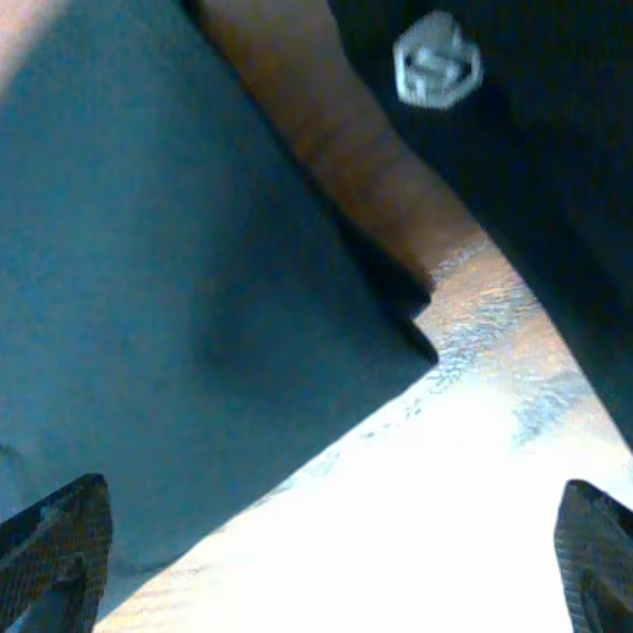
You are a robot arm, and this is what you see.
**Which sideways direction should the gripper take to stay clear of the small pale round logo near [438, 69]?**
left

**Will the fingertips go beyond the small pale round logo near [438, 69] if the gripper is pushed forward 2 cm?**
no

